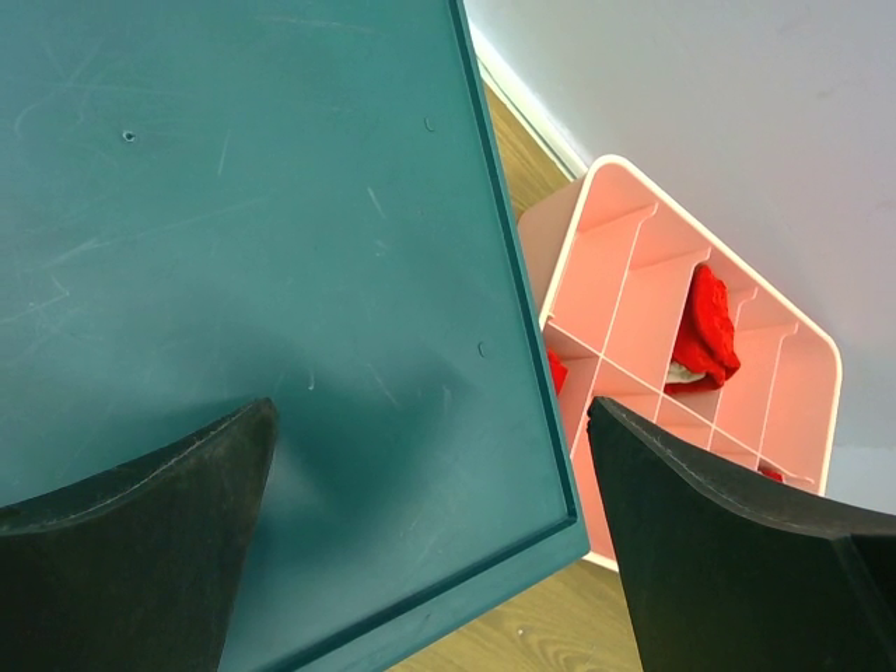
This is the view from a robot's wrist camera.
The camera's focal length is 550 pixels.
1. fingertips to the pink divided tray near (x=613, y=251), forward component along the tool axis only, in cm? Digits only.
21.1
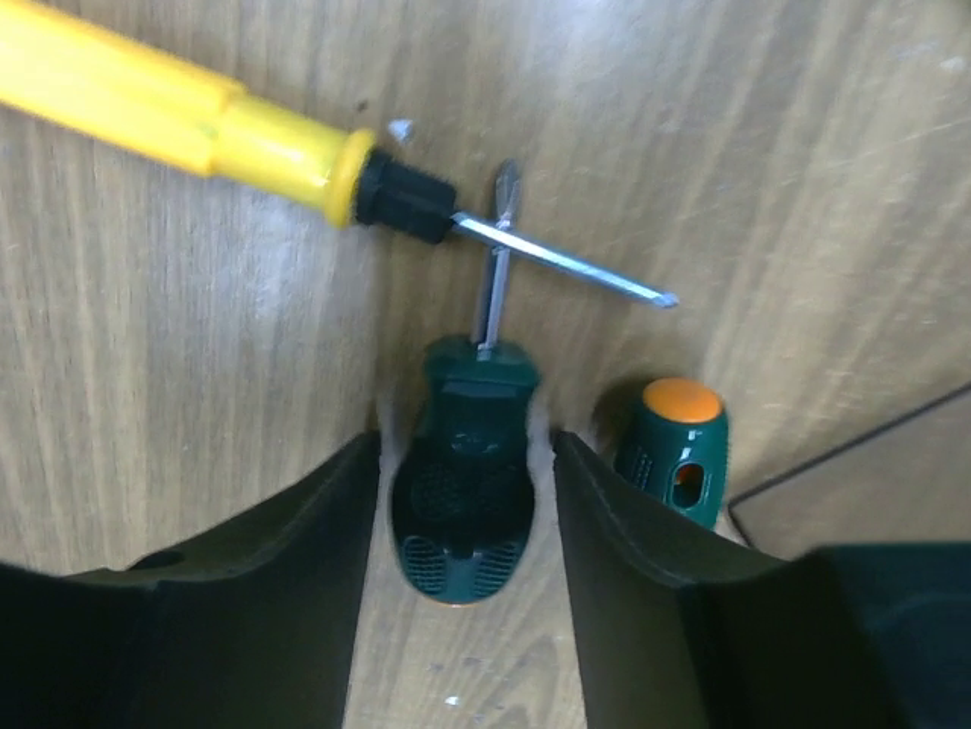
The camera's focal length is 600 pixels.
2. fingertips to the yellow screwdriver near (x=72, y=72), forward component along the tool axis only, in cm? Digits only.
2.0
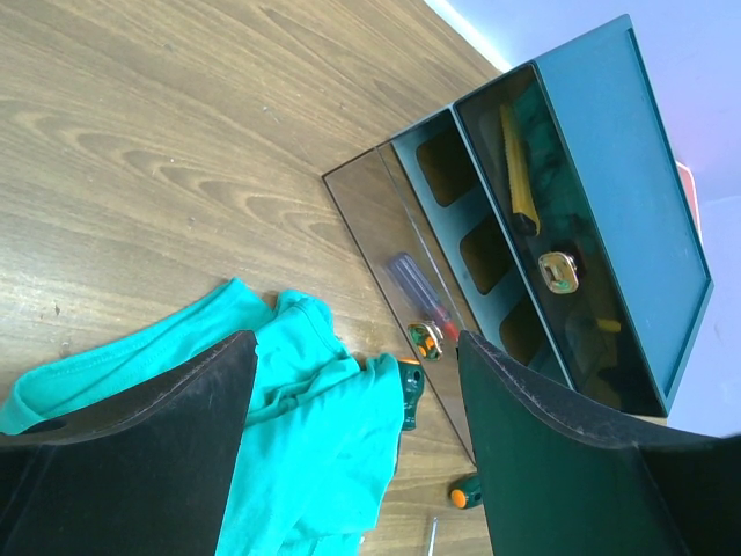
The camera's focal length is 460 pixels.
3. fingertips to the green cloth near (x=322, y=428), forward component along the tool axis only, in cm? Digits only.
3.6
